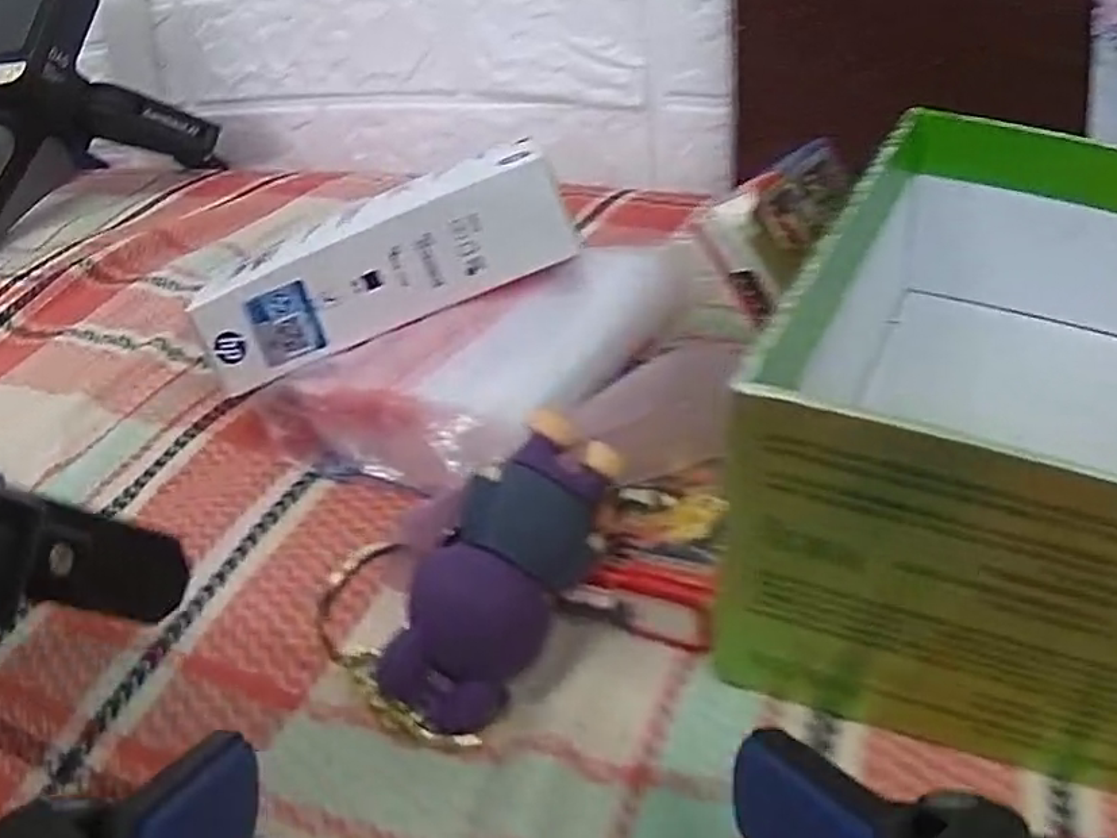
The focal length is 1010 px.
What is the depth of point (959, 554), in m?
0.157
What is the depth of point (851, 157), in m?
0.432
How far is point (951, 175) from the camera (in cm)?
30.2
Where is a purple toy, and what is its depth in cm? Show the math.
Pixel: (523, 544)
Edge pixels: (413, 712), (575, 454)
Size in the image = sqrt((575 - 413)^2 + (712 - 454)^2) = 305 px
Physical size: about 6.1 cm
Distance from the camera = focal length * physical size / size in the image = 1010 * 6.1 / 305 = 20.2 cm
